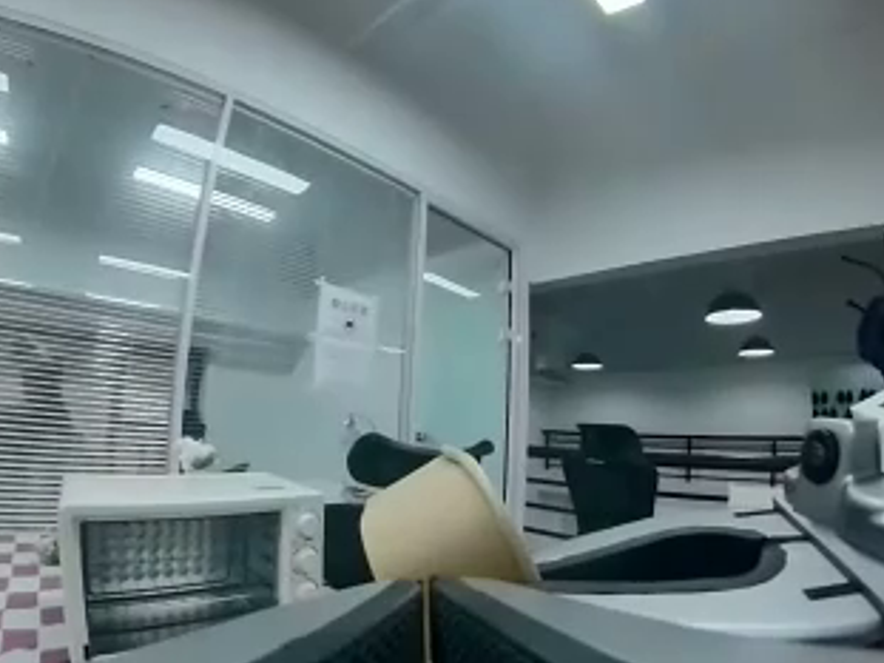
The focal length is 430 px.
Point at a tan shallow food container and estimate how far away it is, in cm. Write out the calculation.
Pixel: (439, 522)
Endpoints: (365, 511), (507, 517)
Size in pixels = sqrt((507 - 365)^2 + (517 - 511)^2) = 142 px
True size: about 7.3 cm
Depth = focal length * true size / size in pixels = 430 * 7.3 / 142 = 22.1 cm
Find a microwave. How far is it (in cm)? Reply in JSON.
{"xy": [166, 559], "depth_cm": 72.6}
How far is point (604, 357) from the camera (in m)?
5.935
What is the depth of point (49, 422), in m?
1.034
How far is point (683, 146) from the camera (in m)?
2.149
